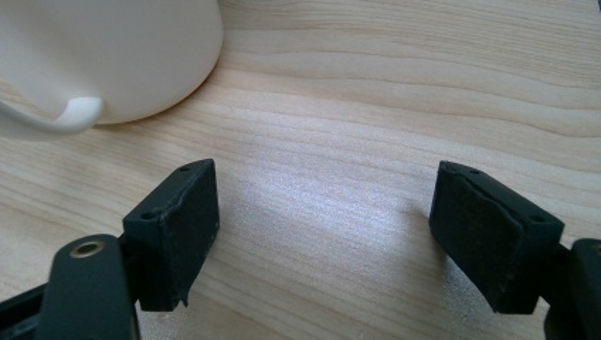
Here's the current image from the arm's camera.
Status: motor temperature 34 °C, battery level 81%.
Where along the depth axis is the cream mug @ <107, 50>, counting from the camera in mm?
About 92 mm.
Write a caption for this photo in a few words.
Open gripper near a pale mug
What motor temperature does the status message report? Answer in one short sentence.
The motor temperature is 34 °C.
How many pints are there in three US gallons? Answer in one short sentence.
There are 24 US pints in three US gallons.
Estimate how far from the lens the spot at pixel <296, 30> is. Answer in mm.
About 150 mm.
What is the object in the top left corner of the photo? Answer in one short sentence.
It looks like a white or cream mug with a handle.
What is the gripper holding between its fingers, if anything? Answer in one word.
Nothing
